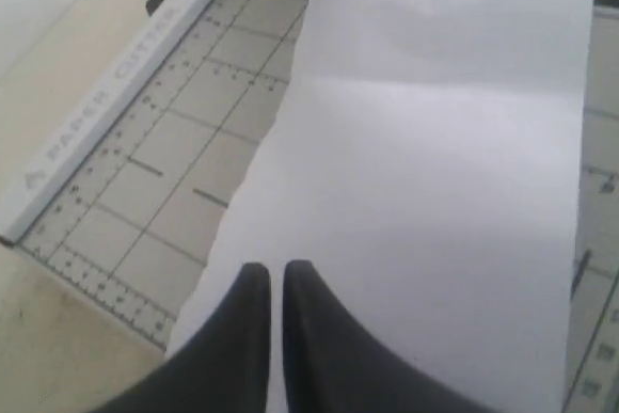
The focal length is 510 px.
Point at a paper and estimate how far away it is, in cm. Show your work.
Location: (413, 169)
Edge pixels: (237, 191), (575, 217)
Span in pixels = √((575 − 237)² + (217 − 191)²) = 339 px
True span ≈ 10.8 cm
Depth = focal length × true span ÷ span in pixels = 510 × 10.8 ÷ 339 = 16.2 cm
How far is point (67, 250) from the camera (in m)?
0.202
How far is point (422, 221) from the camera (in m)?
0.164
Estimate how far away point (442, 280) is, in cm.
15.2
